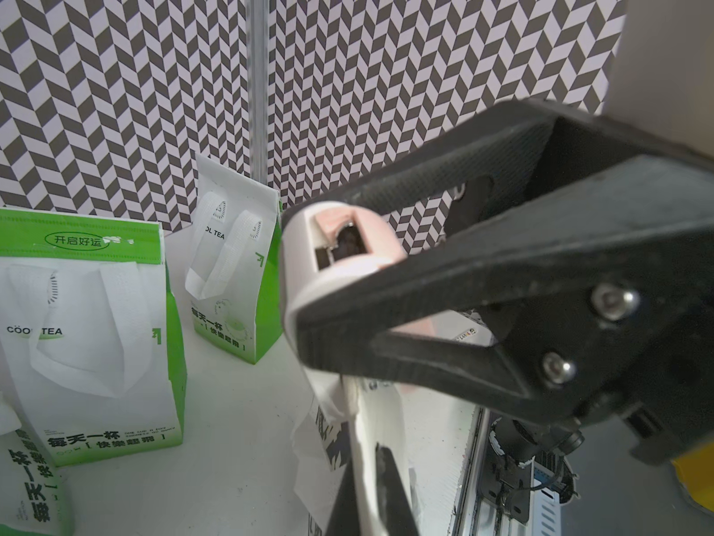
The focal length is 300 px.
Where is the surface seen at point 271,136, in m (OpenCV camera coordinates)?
(-0.209, -0.302, 0.768)

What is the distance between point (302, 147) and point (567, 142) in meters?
0.725

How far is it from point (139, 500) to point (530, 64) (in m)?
0.762

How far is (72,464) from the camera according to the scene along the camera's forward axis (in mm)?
323

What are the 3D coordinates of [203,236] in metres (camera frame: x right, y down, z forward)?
(-0.195, -0.036, 0.384)

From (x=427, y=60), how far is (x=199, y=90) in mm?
436

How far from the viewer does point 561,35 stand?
1.521 ft

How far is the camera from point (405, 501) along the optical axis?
0.066 m

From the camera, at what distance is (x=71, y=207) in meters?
0.484

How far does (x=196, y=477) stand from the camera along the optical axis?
0.340 meters

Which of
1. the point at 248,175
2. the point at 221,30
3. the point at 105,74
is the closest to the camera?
the point at 105,74

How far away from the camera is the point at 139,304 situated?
257mm

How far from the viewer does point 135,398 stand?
296mm

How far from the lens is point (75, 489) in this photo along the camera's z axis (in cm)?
30.8

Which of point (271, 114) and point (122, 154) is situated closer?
point (122, 154)

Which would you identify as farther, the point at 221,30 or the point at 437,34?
the point at 221,30

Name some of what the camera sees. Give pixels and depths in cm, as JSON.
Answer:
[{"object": "pinkish-white stapler", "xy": [340, 250], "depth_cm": 7.6}]

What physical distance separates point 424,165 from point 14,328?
336 millimetres
